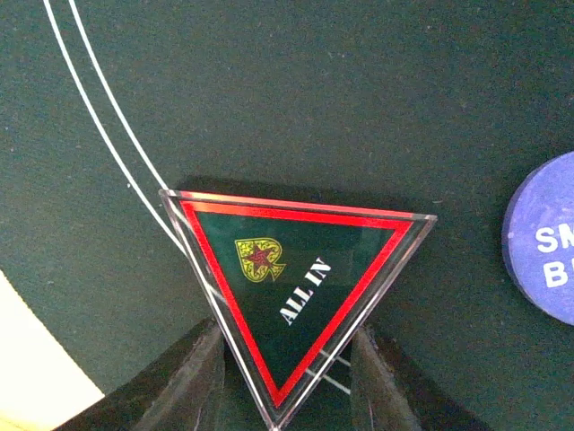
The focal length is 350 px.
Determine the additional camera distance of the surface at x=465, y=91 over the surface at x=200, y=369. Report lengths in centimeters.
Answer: 2.4
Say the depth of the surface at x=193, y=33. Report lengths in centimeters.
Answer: 9.5
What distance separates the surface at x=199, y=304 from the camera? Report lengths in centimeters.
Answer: 9.7
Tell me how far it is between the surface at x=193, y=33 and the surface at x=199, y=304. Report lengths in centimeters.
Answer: 7.4
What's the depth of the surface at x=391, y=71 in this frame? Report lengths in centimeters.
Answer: 9.3
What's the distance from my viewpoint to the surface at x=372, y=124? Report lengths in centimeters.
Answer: 9.3
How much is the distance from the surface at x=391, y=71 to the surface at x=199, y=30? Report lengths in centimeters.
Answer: 5.3
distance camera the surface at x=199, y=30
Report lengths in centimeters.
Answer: 9.5
